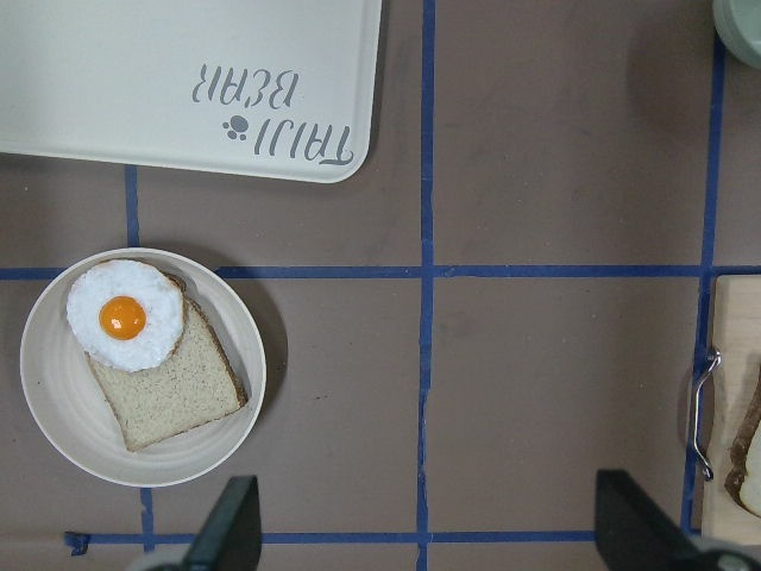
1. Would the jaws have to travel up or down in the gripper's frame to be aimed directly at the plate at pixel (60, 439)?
down
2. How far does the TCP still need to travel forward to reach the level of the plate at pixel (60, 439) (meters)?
0.283 m
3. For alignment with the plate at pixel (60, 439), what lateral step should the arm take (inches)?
11.0 in left
